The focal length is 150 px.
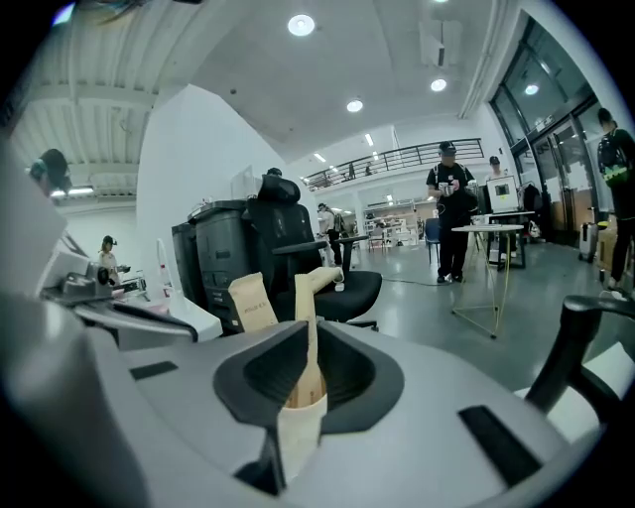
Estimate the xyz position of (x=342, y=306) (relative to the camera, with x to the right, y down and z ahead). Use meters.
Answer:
(0.100, 0.222, 0.575)

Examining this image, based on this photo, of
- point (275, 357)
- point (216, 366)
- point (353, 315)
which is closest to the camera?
point (216, 366)

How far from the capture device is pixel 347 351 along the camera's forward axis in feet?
0.24

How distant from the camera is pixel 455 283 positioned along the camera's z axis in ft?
3.89

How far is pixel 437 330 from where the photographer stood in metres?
0.74

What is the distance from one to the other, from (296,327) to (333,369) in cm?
3.7

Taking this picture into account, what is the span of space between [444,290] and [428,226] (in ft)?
3.42

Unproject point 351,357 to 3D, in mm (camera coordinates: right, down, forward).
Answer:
(18, 57, 69)

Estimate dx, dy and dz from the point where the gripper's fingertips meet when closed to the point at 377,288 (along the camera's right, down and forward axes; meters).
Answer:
(0.296, 0.129, 0.579)

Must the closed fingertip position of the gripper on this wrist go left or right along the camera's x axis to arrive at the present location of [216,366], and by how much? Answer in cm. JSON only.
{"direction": "left", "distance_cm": 3.5}

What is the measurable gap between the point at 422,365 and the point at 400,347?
1.5cm

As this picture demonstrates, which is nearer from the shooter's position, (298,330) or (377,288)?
(298,330)

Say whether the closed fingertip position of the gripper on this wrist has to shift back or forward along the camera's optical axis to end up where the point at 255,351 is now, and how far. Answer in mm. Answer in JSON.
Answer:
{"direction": "back", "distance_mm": 44}

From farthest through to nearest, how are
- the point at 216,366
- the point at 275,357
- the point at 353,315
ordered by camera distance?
the point at 353,315
the point at 275,357
the point at 216,366

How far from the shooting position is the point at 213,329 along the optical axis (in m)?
0.39

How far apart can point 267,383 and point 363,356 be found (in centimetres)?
5.3

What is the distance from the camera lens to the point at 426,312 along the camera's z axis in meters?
0.96

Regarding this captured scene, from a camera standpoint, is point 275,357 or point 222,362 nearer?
point 222,362

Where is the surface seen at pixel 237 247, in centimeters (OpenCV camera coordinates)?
(-47.3, -1.9, 82.4)

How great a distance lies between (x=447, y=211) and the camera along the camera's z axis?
1.22 meters

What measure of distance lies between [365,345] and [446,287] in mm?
1696

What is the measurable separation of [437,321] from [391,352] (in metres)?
1.18

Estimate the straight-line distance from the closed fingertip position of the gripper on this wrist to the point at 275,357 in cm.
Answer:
4.0

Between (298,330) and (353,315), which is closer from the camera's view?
(298,330)

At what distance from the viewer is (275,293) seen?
791 millimetres

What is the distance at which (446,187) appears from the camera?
1135 mm

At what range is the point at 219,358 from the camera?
5.1cm
